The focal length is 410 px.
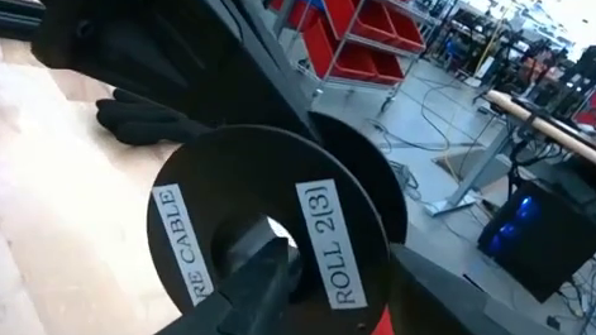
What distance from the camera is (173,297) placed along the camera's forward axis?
11.9 cm

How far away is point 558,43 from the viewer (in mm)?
4211

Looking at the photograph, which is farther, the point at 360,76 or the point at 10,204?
the point at 360,76

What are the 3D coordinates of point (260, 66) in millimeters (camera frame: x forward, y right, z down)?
(116, -11, -28)

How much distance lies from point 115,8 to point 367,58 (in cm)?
339.0

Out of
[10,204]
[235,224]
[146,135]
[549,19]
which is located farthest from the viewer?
[549,19]

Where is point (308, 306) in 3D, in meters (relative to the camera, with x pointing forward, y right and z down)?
(0.100, 0.002, 0.035)

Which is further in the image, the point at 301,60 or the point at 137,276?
the point at 301,60

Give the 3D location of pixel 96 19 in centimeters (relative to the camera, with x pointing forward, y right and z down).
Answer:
(11.5, -5.6, -4.1)

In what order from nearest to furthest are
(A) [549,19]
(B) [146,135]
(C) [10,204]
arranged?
(C) [10,204] < (B) [146,135] < (A) [549,19]

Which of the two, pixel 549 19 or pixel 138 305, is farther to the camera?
pixel 549 19

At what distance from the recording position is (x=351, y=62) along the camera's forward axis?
10.555 feet

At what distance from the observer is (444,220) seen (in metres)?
2.436

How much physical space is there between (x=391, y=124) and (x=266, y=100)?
3662 millimetres

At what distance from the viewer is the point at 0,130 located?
1.013ft

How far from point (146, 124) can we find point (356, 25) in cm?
277.3

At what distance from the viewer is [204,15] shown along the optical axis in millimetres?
113

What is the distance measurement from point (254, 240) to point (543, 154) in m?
2.537

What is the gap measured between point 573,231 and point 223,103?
237.0 cm

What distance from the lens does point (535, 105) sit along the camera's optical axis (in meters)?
2.104

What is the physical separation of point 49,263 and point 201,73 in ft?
0.591

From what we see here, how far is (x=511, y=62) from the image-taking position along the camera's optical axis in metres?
4.595

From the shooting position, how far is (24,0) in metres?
0.485
